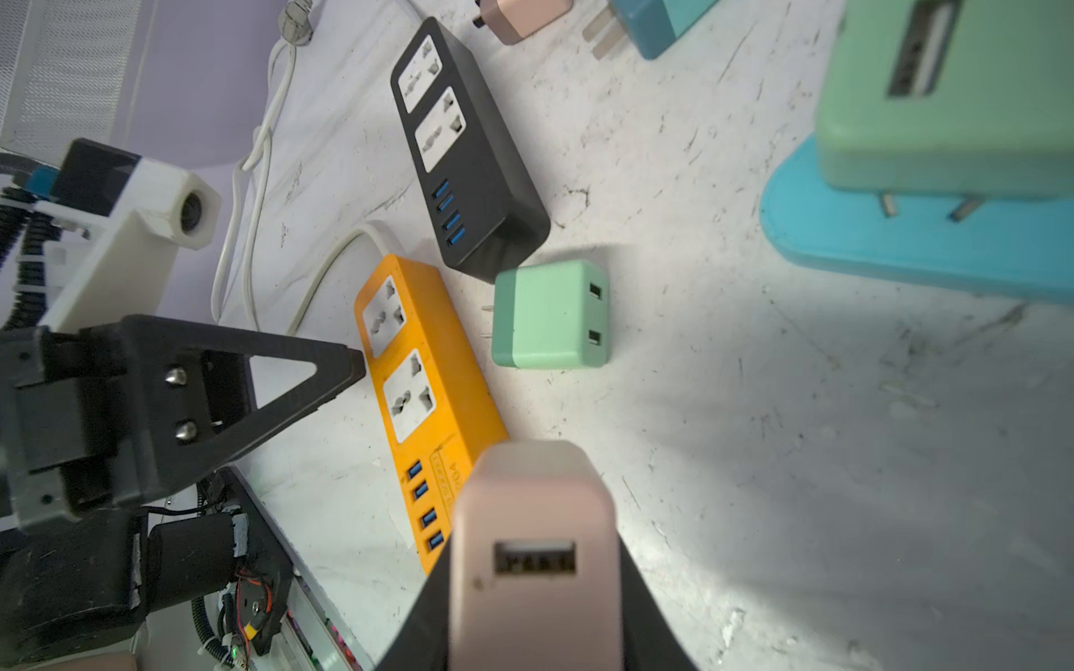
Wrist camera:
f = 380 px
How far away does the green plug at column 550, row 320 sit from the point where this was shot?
6.0in
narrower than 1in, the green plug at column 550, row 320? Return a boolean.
false
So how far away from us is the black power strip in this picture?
7.1in
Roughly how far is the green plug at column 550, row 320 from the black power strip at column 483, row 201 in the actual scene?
2.6in
